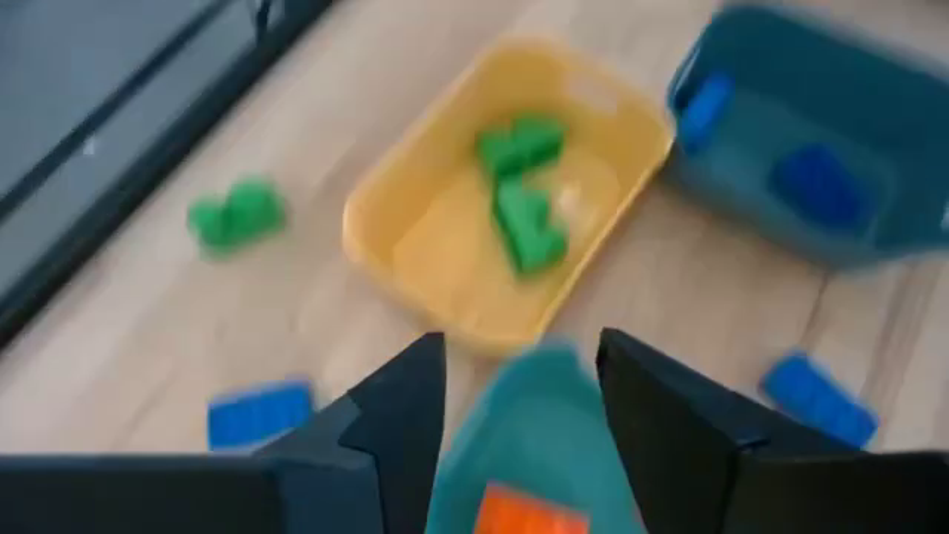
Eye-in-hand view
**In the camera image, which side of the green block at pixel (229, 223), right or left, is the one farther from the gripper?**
Left.

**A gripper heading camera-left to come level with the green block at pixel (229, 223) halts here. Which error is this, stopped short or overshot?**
Stopped short.

